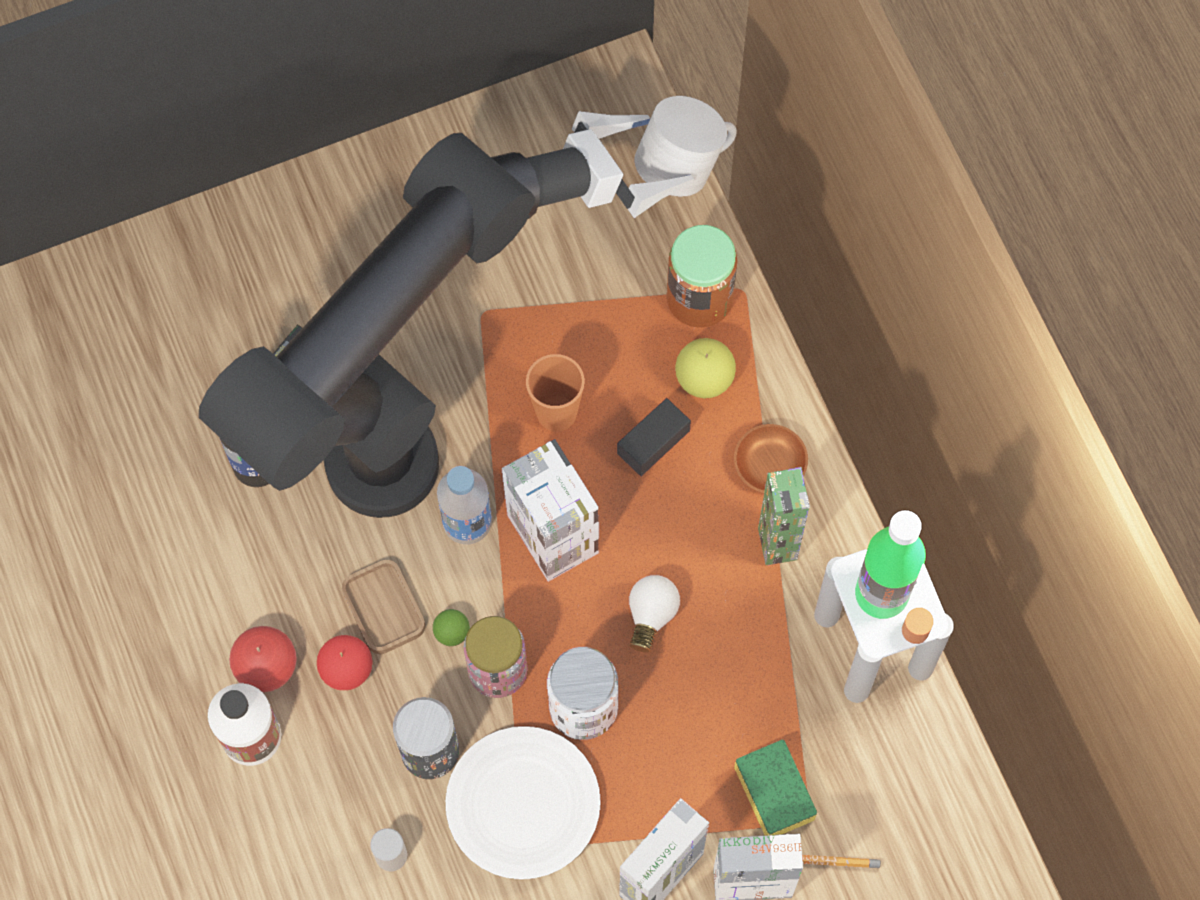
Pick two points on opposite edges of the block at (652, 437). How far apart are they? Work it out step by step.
Real size ≈ 9.0 cm
Endpoints: (626, 462), (681, 411)
Apparent size = √((681 − 626)² + (462 − 411)²) = 75 px
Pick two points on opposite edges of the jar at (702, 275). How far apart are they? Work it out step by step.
Real size ≈ 7.9 cm
Endpoints: (668, 272), (735, 279)
Apparent size = √((735 − 668)² + (279 − 272)²) = 67 px
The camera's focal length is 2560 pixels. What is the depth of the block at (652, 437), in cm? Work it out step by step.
Distance = focal length × real size / apparent size = 2560 × 9.0 / 75 = 307.2 cm
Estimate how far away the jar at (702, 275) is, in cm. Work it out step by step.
Distance = focal length × real size / apparent size = 2560 × 7.9 / 67 = 301.9 cm
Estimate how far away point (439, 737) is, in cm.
277.9
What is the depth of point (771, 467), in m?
3.01
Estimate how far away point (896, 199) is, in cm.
299.6
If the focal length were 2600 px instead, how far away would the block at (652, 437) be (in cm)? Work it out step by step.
Distance = focal length × real size / apparent size = 2600 × 9.0 / 75 = 312.0 cm
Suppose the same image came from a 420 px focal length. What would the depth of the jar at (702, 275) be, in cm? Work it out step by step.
Distance = focal length × real size / apparent size = 420 × 7.9 / 67 = 49.5 cm
